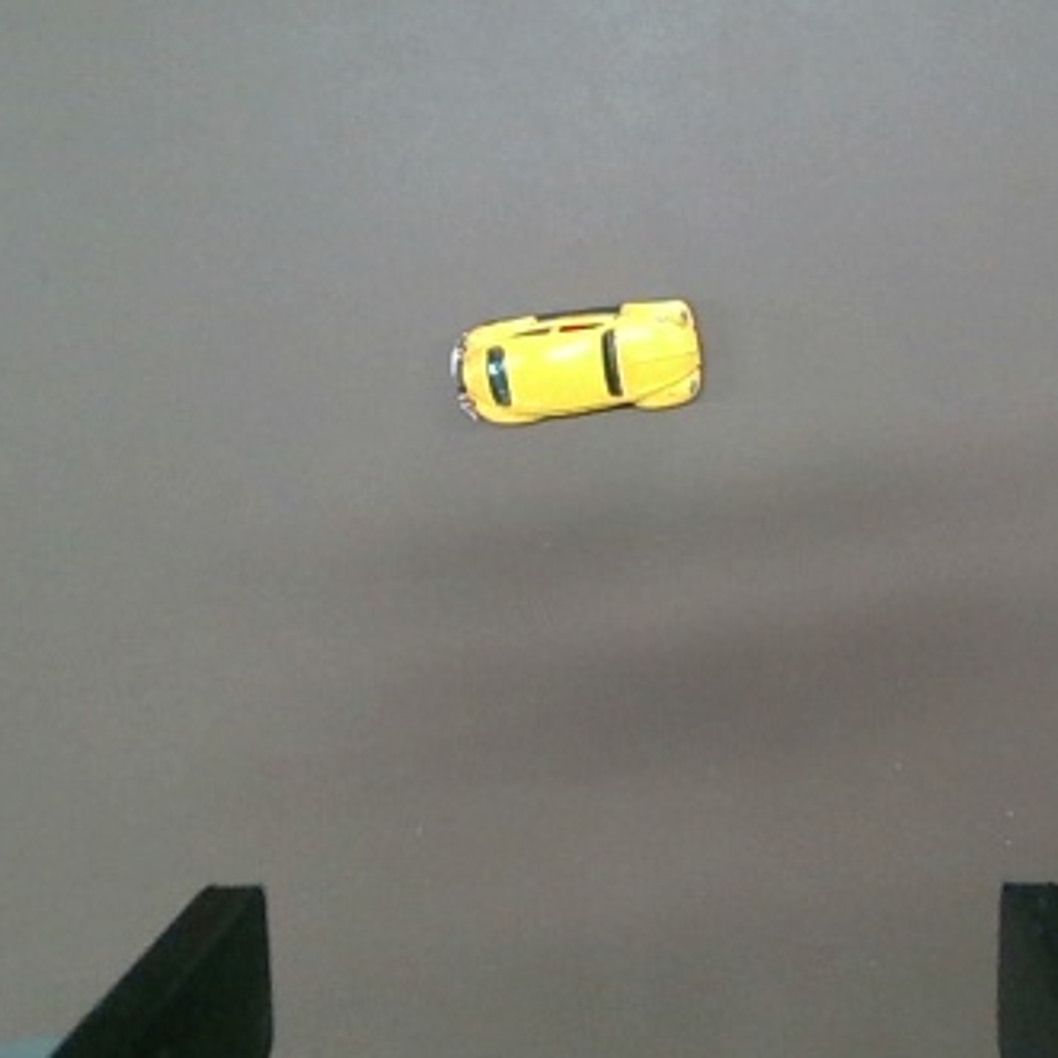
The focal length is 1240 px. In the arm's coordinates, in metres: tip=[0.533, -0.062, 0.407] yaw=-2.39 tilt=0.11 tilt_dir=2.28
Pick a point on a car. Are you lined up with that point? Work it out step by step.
Car: pixel (573, 362)
Where the gripper would land: (696, 394)
Gap right in the image ≈ -0.052 m
Gap up in the image ≈ 0.019 m
Image right, in the arm's axes = (cos(yaw), sin(yaw)) = (cos(-2.39), sin(-2.39)) = (-0.731, -0.683)
Image up, in the arm's axes = (-sin(yaw), cos(yaw)) = (0.683, -0.731)
Move = gap right * image right + gap up * image up = -0.052 * (-0.731, -0.683) + 0.019 * (0.683, -0.731) = (0.051, 0.022) m
Goal = tip + move = (0.533, -0.062) + (0.051, 0.022) = (0.584, -0.040) m
Length of the move = sqrt(0.051^2 + 0.022^2) = 0.056 m
Lined up (within 0.02 m)? 0.056 >= 0.02, so no
